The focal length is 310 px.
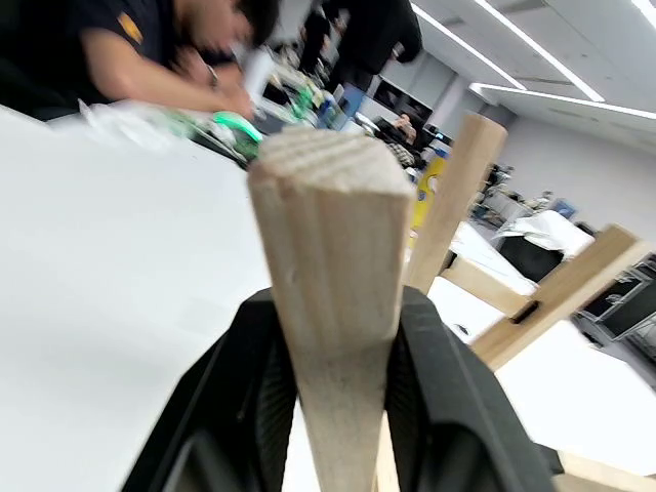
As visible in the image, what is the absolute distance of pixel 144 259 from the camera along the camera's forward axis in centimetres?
28.8

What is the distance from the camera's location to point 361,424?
0.267 feet

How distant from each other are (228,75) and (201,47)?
179mm

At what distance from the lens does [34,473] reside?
0.473 ft

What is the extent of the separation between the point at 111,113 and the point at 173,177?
15.6cm

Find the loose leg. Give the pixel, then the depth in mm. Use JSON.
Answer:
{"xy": [334, 236], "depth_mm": 54}

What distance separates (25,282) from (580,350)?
932mm

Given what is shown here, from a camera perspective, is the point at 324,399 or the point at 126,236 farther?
the point at 126,236

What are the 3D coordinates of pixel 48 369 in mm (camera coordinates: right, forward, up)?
(-170, 183, -60)

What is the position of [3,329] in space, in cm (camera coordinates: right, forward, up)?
(-20.3, 18.7, -3.7)

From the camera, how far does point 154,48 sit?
0.738m

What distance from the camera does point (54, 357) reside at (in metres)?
0.189

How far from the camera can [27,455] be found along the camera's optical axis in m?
0.148

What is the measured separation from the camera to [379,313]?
60 mm

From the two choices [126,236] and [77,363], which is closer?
[77,363]

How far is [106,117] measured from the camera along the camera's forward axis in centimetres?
45.4

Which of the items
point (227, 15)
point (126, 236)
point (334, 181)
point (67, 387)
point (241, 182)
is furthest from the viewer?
point (227, 15)
